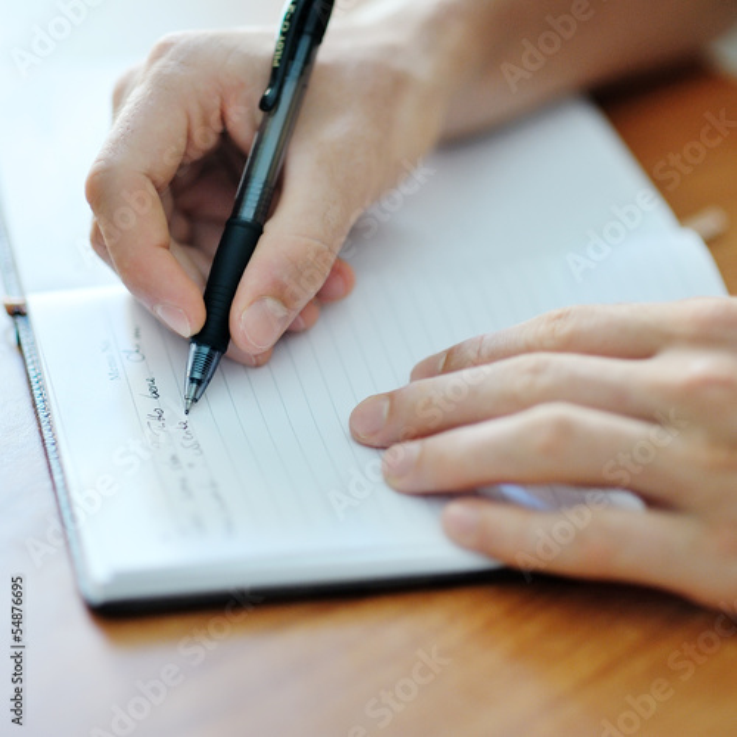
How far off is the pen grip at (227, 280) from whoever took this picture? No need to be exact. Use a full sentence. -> Relative to the camera, the pen grip at (227, 280) sits at a depth of 0.35 m.
